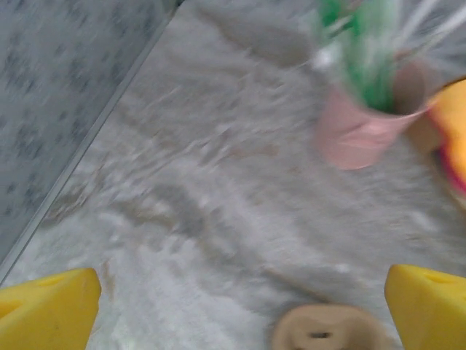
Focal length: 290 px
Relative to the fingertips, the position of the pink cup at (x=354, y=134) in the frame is higher.
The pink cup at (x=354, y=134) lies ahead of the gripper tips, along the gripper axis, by 21.3 centimeters.
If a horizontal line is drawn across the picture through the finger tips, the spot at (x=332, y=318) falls below it.
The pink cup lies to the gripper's right.
